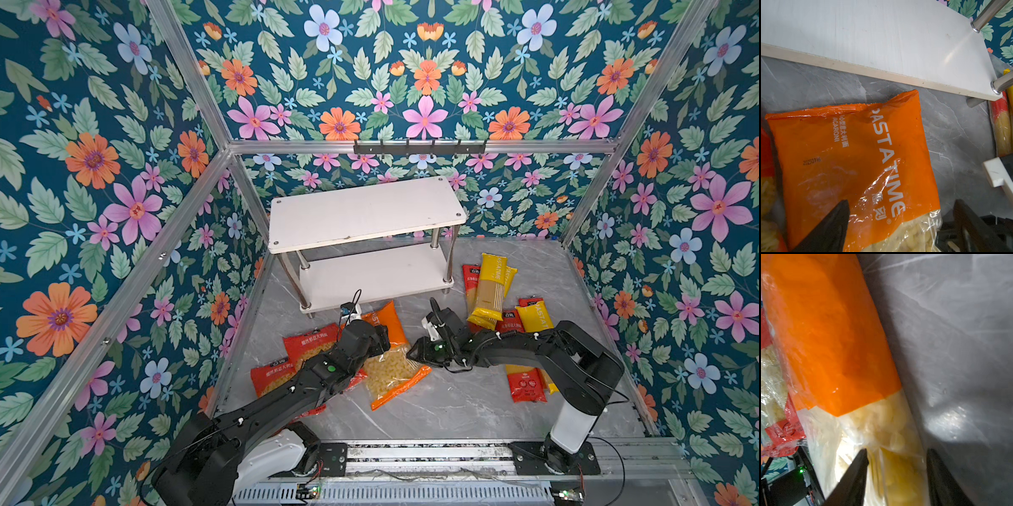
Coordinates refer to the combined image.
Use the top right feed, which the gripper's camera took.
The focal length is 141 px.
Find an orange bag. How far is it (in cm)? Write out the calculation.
Position in the image: (844, 153)
Edge pixels: (784, 194), (932, 169)
Size in the image = sqrt((932 - 784)^2 + (194 - 169)^2) = 150 px
Actual size: about 15.7 cm
Distance from the camera = focal length * actual size / size in the image = 141 * 15.7 / 150 = 14.8 cm
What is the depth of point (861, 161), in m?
0.152
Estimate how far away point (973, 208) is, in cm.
25.7
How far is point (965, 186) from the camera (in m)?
0.264
